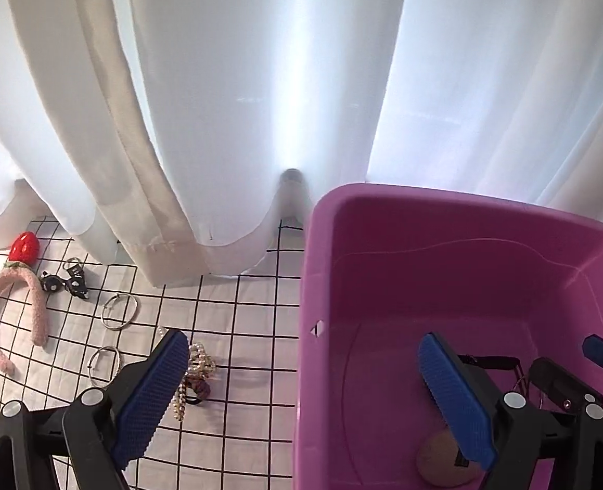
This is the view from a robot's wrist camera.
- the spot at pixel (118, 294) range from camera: 35 cm
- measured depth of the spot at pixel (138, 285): 36 cm
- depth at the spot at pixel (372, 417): 29 cm
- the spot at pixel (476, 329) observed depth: 35 cm
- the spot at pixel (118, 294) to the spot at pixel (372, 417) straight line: 33 cm
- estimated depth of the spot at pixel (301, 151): 34 cm
